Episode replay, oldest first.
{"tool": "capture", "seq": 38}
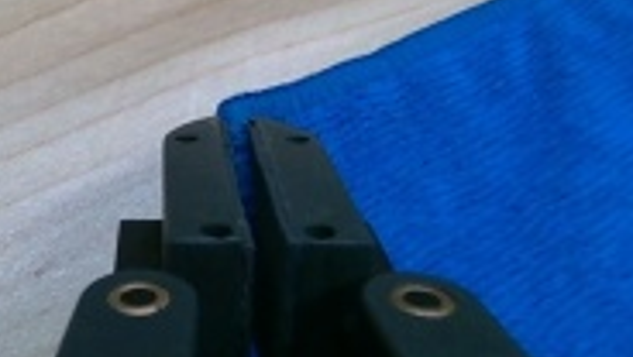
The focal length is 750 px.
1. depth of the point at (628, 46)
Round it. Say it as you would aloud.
Seven inches.
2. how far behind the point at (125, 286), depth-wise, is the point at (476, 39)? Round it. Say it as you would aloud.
Three inches.
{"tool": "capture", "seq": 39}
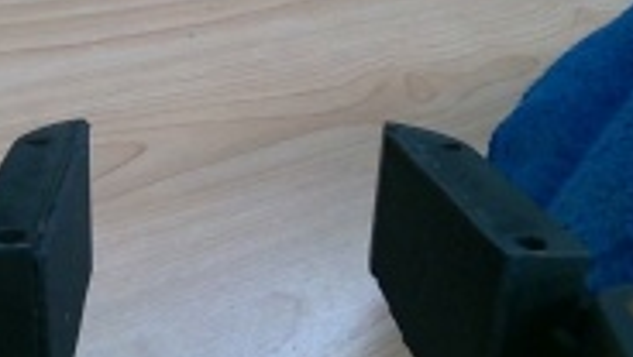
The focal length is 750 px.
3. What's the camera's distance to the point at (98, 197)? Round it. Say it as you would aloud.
Eight inches.
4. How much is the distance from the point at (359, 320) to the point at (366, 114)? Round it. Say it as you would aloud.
Three inches.
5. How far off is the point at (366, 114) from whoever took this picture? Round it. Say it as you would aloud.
Ten inches.
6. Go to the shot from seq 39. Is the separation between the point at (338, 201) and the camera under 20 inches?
Yes.
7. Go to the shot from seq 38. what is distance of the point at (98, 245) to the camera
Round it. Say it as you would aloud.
Five inches.
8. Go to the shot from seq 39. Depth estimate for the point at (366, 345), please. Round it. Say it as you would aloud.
Eight inches.
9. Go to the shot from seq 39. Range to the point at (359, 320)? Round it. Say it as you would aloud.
Eight inches.
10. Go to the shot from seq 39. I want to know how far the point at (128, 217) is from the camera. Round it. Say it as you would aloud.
Eight inches.
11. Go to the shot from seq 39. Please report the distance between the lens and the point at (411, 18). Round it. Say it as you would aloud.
Twelve inches.
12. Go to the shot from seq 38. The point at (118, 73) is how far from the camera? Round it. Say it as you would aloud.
Five inches.
